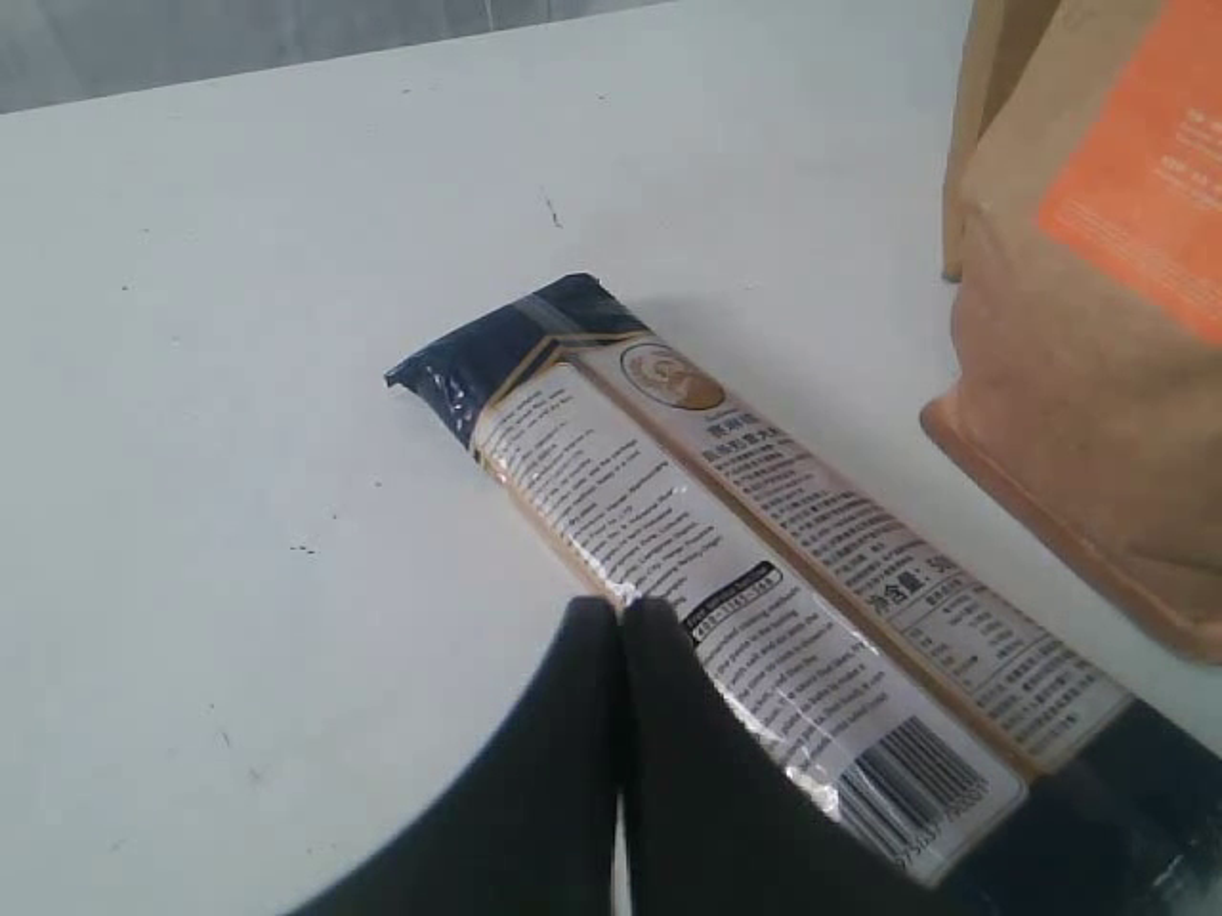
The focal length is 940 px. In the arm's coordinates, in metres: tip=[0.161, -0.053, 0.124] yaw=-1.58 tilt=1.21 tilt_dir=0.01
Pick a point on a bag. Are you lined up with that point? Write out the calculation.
Bag: at (1083, 409)
Spot straight below the gripper: below the image
Offset right in the image ≈ 0.129 m
Offset up in the image ≈ 0.132 m
Image right, in the arm's axes = (cos(yaw), sin(yaw)) = (cos(-1.58), sin(-1.58)) = (-0.009, -1.000)
Image up, in the arm's axes = (-sin(yaw), cos(yaw)) = (1.000, -0.009)
Move = offset right × image right + offset up × image up = 0.129 × (-0.009, -1.000) + 0.132 × (1.000, -0.009) = (0.131, -0.130) m
Goal = tip + move = (0.161, -0.053) + (0.131, -0.130) = (0.292, -0.183) m
Distance to move = √(0.131² + (-0.130)²) = 0.185 m
Lined up (within 0.02 m)? 0.185 ≥ 0.02, so no
